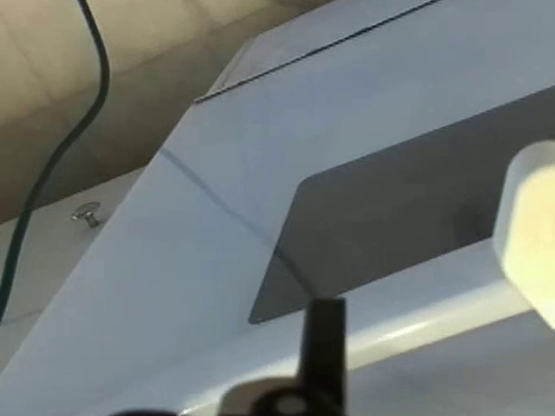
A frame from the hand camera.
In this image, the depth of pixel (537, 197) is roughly 18.3 cm.
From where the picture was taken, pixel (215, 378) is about 29.8 cm away.
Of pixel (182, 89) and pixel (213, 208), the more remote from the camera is pixel (182, 89).
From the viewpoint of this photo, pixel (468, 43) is 60.5 cm away.
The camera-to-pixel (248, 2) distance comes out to 107.4 cm.
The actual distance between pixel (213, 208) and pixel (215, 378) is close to 27.8 cm.
